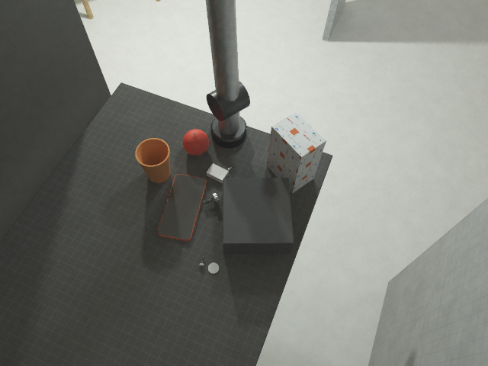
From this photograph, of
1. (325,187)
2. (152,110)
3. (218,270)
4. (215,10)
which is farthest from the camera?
(325,187)

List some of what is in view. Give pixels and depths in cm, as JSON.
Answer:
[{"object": "box", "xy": [294, 151], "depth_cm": 82.5}, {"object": "cup", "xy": [153, 156], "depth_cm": 95.2}]

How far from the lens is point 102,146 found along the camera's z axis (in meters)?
1.005

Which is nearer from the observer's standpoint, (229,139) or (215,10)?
(215,10)

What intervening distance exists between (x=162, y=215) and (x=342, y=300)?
871mm

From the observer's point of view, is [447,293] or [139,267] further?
[447,293]

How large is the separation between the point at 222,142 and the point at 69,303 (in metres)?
0.481

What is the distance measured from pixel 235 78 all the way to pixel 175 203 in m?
0.305

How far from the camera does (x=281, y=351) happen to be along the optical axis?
4.602 ft

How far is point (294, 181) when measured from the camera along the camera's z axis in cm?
90.3

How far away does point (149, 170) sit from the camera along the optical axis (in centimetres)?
89.1

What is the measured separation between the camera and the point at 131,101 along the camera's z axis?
1.075 m

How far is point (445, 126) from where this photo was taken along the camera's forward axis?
1890mm

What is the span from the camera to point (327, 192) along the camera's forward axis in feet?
5.604

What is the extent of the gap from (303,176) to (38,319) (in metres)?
0.614

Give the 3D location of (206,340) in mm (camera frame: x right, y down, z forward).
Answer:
(-73, 304, 790)

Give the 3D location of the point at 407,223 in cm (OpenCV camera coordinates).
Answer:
(65.8, 16.4, 164.5)

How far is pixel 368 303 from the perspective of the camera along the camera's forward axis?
1487mm
